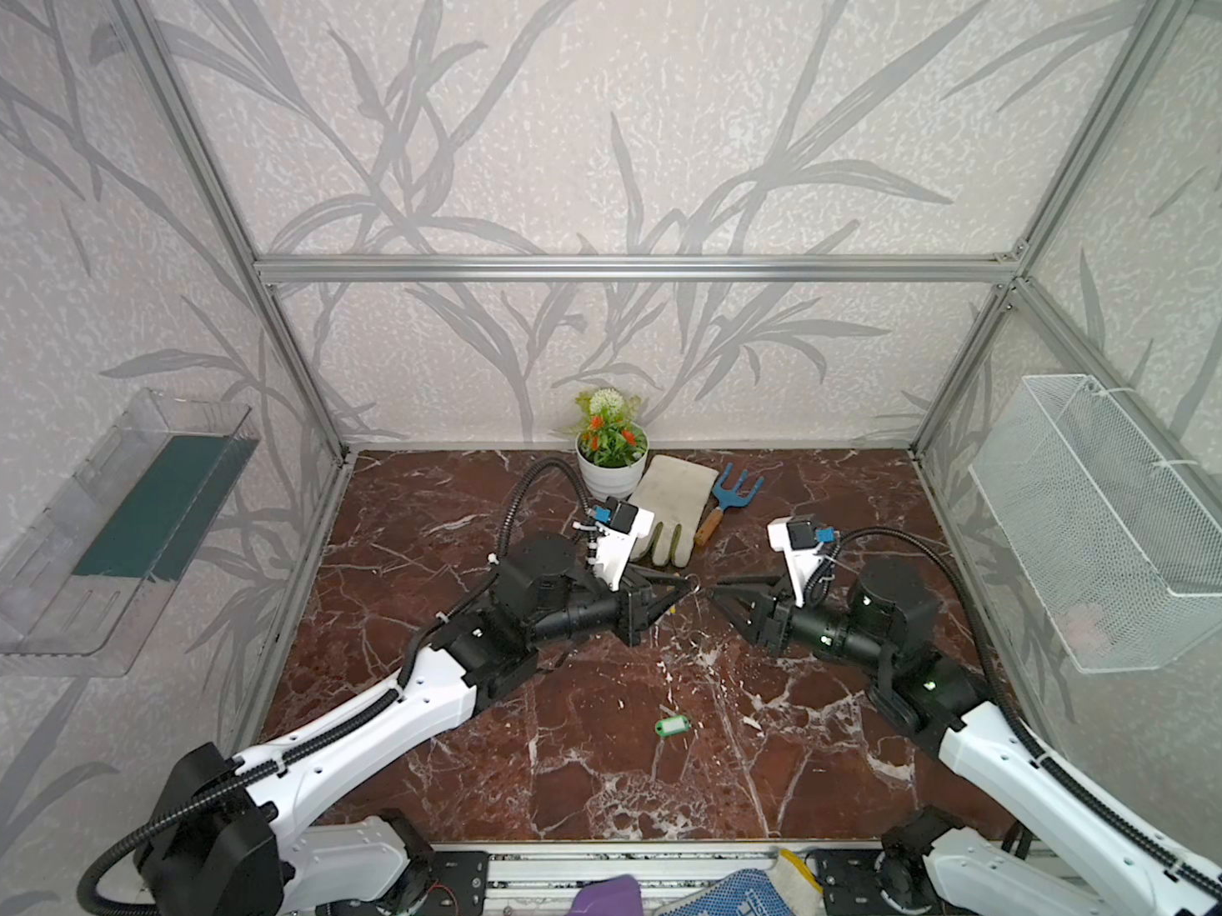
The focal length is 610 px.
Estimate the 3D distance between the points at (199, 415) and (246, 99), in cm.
42.6
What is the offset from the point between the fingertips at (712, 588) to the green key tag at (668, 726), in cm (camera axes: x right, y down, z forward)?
-3.5, 22.0, 15.9
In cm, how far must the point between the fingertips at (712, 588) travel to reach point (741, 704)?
28.0
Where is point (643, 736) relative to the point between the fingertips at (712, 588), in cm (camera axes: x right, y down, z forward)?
-7.2, 23.3, 15.4
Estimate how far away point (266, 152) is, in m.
0.85
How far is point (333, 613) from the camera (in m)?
1.00
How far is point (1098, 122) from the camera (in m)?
0.81
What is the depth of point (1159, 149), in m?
0.76
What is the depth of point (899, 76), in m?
0.80
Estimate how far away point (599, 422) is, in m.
1.01
